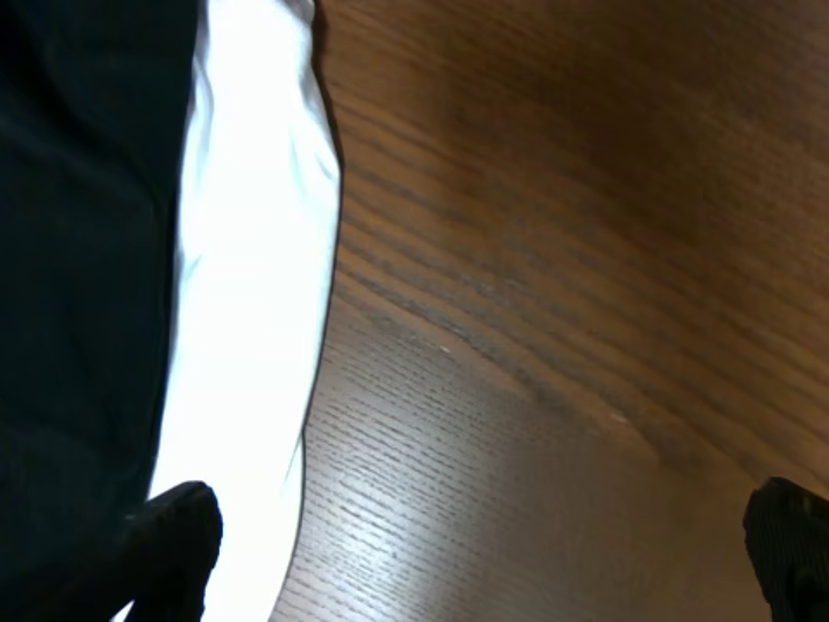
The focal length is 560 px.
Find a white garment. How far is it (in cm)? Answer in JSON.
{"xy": [261, 171], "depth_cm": 21.9}
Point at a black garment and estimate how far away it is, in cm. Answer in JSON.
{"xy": [57, 71], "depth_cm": 20.3}
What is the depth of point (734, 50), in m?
0.224
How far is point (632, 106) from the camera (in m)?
0.226
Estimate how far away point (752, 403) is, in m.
0.239
